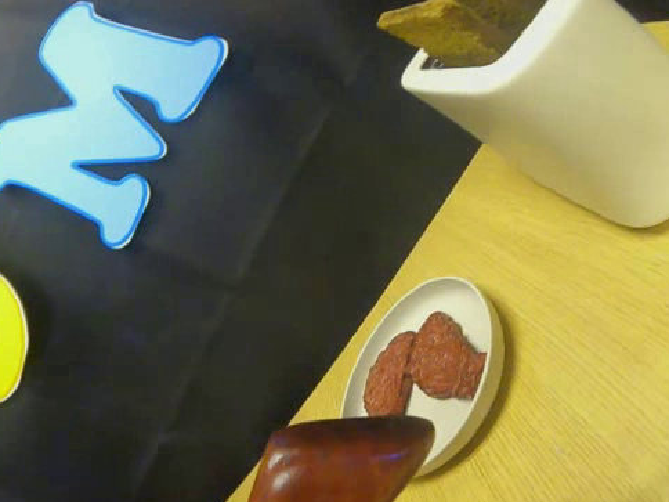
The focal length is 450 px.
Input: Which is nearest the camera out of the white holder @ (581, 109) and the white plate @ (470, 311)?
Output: white holder
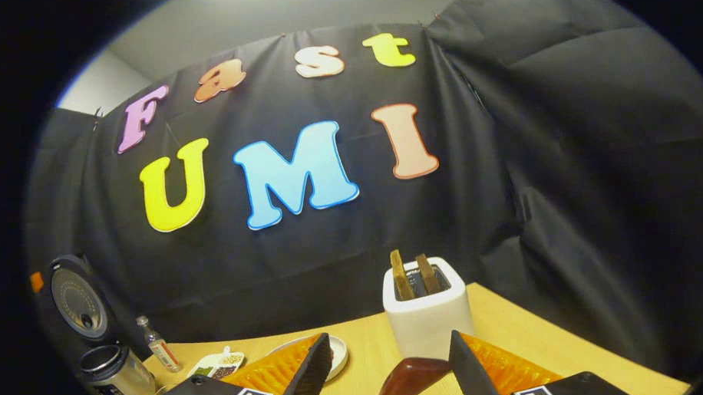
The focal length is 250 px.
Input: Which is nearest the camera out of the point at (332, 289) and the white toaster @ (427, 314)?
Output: white toaster @ (427, 314)
